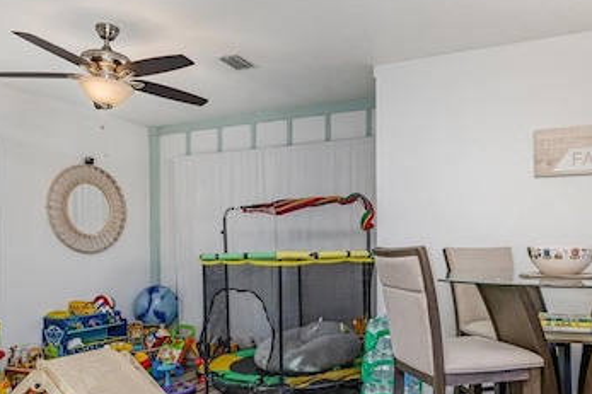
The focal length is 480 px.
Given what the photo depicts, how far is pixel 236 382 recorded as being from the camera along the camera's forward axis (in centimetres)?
306

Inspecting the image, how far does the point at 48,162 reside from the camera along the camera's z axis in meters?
4.53

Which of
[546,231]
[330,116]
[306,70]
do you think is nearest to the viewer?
[546,231]

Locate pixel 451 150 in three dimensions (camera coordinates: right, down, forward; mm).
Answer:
(1121, -318, 3394)

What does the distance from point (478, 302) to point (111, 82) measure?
8.10 feet

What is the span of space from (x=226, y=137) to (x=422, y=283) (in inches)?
145

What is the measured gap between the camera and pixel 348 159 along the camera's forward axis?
14.5 feet

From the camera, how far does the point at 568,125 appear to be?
119 inches

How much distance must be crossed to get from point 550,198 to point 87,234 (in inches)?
159

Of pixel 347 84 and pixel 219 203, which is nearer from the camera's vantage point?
pixel 347 84

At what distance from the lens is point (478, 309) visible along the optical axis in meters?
2.74

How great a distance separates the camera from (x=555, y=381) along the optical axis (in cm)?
186

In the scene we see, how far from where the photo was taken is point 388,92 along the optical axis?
3673mm

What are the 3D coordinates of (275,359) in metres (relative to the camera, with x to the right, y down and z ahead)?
(-0.12, 1.07, 3.09)

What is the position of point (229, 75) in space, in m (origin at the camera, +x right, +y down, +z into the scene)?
(-0.49, -0.93, 4.02)

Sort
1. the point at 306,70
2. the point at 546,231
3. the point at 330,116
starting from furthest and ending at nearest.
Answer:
the point at 330,116, the point at 306,70, the point at 546,231

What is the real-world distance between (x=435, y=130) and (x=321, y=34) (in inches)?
40.4

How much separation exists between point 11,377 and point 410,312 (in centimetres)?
314

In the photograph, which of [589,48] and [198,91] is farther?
[198,91]

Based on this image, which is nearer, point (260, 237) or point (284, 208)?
point (284, 208)

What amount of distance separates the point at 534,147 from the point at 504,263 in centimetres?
84

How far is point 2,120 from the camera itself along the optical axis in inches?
167

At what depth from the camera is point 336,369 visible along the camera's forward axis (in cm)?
314
